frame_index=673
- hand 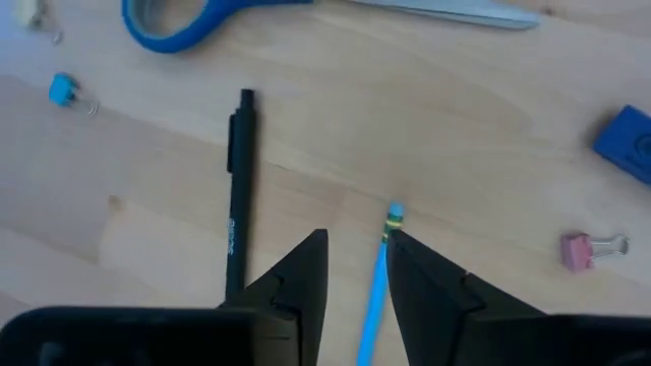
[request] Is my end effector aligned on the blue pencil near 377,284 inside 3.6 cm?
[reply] no
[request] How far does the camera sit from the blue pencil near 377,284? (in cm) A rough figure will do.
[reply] 17
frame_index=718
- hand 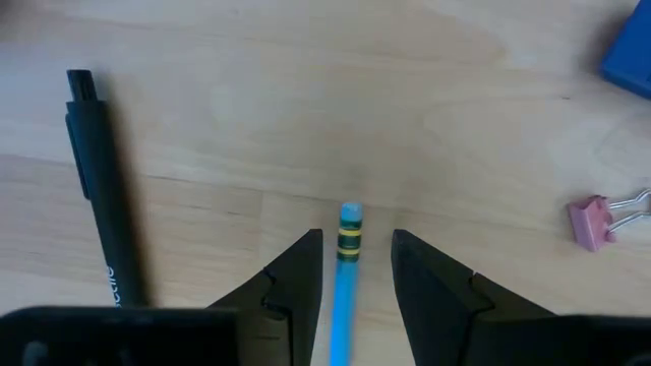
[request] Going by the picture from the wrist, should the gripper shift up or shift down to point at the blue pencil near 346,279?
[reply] down
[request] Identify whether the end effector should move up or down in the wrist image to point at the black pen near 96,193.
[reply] up
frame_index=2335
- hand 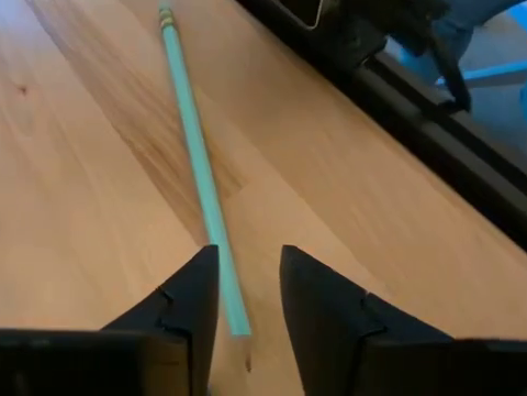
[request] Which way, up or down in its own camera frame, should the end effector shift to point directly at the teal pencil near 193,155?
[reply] up
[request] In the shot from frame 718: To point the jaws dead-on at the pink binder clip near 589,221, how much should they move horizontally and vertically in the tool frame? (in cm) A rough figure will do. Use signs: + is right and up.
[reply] +7, +1
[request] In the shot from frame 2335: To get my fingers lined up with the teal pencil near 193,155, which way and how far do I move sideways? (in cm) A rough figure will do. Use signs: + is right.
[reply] -2
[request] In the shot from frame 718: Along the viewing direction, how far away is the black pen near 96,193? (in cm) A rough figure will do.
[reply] 11
